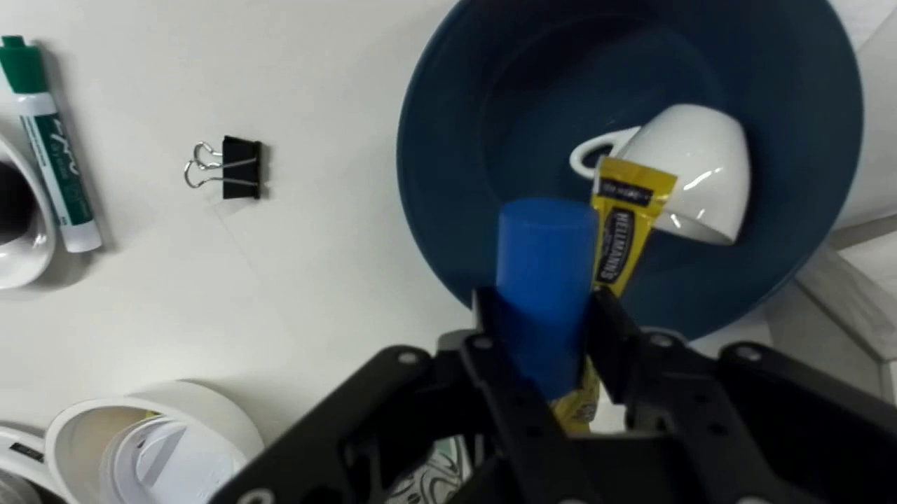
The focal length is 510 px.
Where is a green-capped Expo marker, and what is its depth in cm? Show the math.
Location: (59, 158)
Endpoints: (12, 36), (85, 252)
Apparent span = √((85 - 12)² + (252 - 36)²) = 228 px
Physical span ≈ 12.0 cm
Depth = focal length × physical span / apparent span = 510 × 12.0 / 228 = 26.8 cm
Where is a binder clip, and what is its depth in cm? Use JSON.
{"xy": [242, 167], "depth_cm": 28.3}
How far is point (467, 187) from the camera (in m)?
0.257
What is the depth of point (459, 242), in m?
0.246
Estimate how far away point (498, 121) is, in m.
0.259
